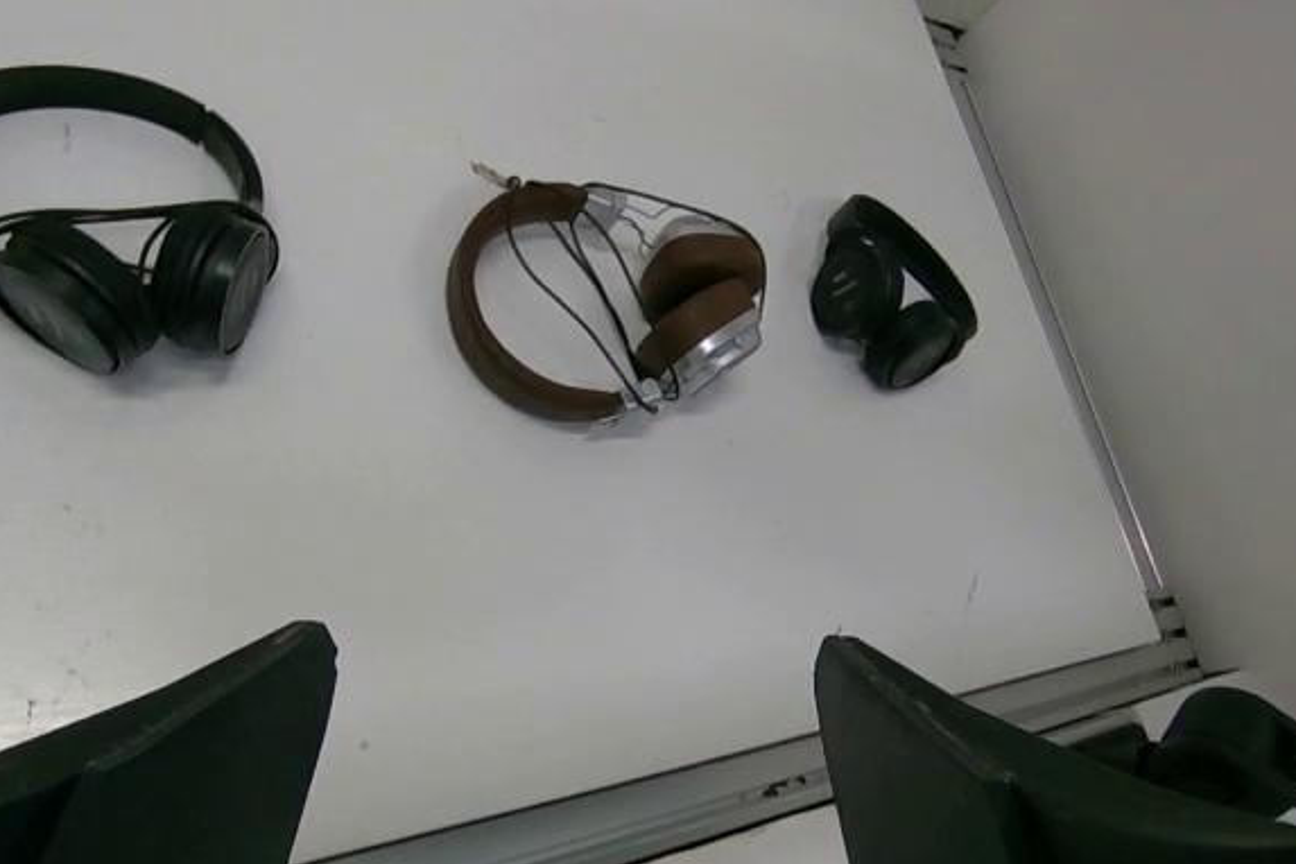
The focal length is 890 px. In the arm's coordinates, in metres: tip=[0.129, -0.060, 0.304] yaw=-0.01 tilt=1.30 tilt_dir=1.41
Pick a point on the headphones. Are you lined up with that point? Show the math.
Headphones: pixel (96, 306)
Where the gripper would land if lowered straight down: (273, 800)
Gap right in the image ≈ -0.108 m
Gap up in the image ≈ 0.185 m
Image right, in the arm's axes = (cos(yaw), sin(yaw)) = (cos(-0.01), sin(-0.01)) = (1.000, -0.010)
Image up, in the arm's axes = (-sin(yaw), cos(yaw)) = (0.010, 1.000)
Move = gap right × image right + gap up × image up = -0.108 × (1.000, -0.010) + 0.185 × (0.010, 1.000) = (-0.106, 0.186) m
Goal = tip + move = (0.129, -0.060) + (-0.106, 0.186) = (0.023, 0.126) m
Distance to move = √((-0.106)² + 0.186²) = 0.214 m
Lined up (within 0.02 m)? 0.214 ≥ 0.02, so no
